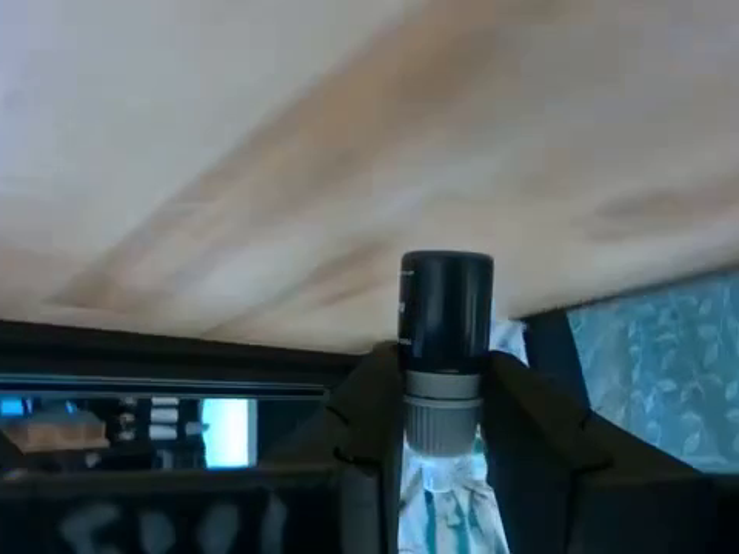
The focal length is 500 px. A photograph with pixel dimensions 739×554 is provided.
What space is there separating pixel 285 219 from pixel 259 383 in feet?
0.546

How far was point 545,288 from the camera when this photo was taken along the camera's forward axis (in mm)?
208

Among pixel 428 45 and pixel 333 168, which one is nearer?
pixel 428 45

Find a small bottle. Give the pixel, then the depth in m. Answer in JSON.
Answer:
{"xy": [444, 347], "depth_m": 0.095}

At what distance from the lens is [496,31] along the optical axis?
0.247 ft

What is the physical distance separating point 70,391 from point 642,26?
0.770ft

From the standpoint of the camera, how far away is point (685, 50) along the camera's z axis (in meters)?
0.080

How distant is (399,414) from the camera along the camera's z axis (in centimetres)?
8.4

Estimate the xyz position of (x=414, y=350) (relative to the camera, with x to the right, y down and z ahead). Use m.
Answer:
(0.009, 0.014, 0.097)

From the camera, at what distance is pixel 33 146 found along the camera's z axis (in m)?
0.097

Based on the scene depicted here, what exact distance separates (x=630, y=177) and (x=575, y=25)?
0.193ft

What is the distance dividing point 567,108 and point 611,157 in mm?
26

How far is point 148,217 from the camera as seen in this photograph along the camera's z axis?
12.7 cm

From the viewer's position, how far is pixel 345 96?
8.8 cm

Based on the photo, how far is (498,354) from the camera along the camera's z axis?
99 millimetres

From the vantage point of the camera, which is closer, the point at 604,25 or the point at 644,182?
the point at 604,25

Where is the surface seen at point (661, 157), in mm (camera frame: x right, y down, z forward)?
(68, -28, 112)

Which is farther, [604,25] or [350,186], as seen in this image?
[350,186]
